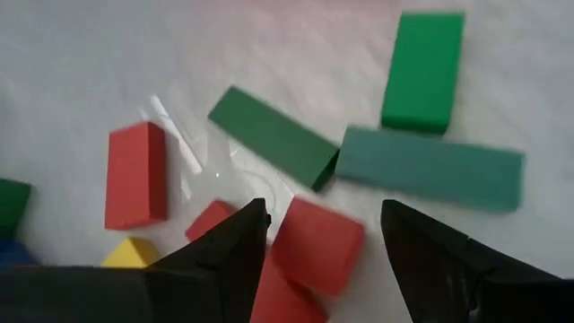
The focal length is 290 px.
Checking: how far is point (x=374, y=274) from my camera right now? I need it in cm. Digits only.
12.9
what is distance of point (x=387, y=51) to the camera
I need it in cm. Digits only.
16.4
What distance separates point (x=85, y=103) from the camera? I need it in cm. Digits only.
21.7
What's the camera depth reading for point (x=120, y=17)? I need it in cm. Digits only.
24.1
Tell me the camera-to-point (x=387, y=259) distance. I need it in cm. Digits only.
13.0
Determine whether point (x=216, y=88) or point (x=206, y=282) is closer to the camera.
point (x=206, y=282)
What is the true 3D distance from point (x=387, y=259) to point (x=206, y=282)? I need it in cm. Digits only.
9.7
